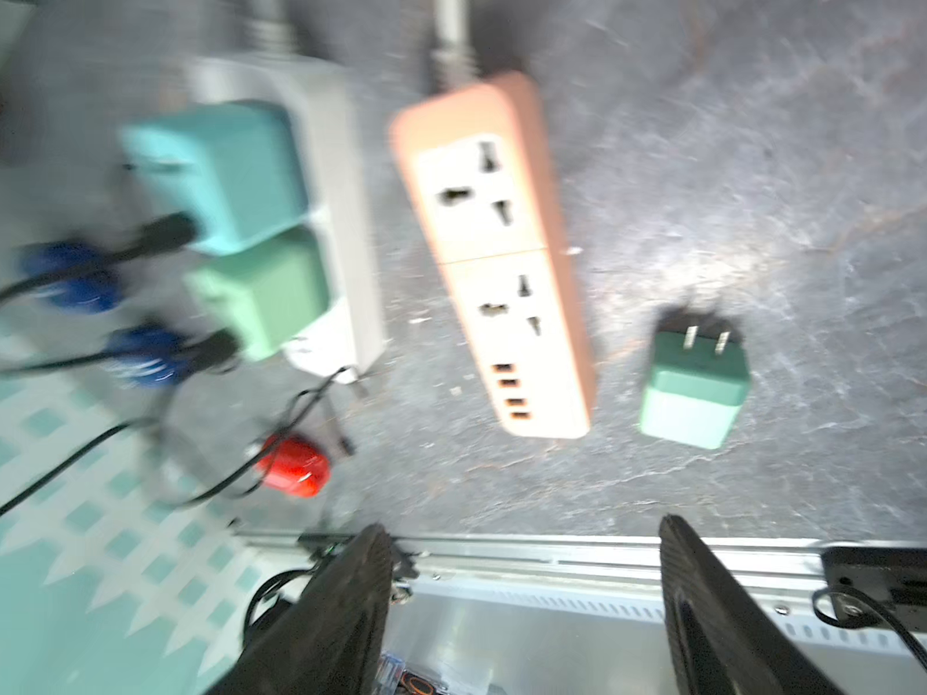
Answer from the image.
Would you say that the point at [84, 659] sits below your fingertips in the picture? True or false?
true
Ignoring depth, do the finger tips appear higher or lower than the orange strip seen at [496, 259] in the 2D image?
lower
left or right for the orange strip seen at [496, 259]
left
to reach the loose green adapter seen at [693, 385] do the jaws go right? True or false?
true
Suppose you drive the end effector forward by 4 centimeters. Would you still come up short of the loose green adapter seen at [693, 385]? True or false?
true
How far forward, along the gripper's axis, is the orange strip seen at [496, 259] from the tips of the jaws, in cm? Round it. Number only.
10
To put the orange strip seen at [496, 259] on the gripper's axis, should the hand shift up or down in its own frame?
up
